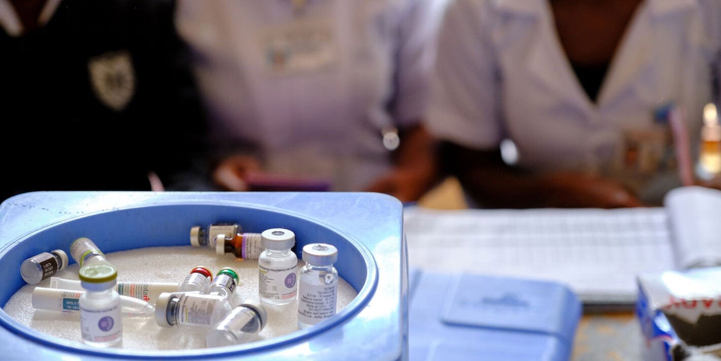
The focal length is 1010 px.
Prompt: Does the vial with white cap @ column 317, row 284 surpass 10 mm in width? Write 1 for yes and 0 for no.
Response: 1

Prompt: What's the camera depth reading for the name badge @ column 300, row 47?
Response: 1076 mm

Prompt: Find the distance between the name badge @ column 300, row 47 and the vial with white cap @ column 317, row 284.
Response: 590 mm

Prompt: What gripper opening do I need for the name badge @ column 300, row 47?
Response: 78 mm

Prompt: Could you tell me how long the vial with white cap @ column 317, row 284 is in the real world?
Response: 43 mm

